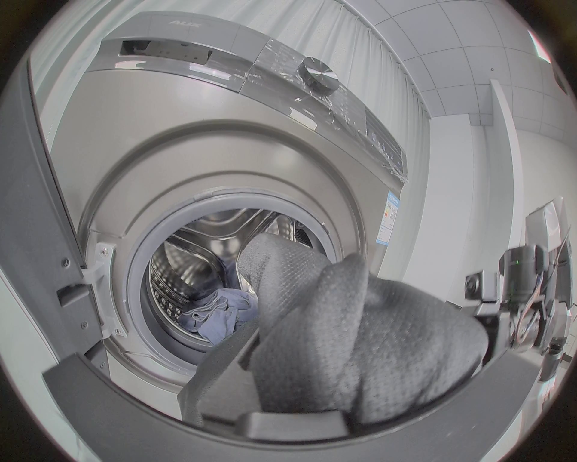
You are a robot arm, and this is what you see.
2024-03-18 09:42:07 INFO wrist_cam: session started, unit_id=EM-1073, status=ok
Depth reading at the point at [198, 285]? Answer in inches.
17.6
what is distance of the point at [202, 101] to the camera
Answer in inches.
4.4
Tell me the distance between the blue garment located at [219, 313] and the point at [311, 176]. Answer in inches.
12.9
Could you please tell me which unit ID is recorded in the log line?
EM-1073
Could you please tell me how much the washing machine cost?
Sorry, the photo can't tell that.
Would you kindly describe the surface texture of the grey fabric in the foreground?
It has a fine, bumpy, woven-looking texture.
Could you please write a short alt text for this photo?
A fisheye view of an open front-loading washing machine with blue cloth in its drum and grey fabric in front.
Can you see whether the blue garment located at [219, 313] or the point at [154, 214] is farther from the camera?
blue garment located at [219, 313]
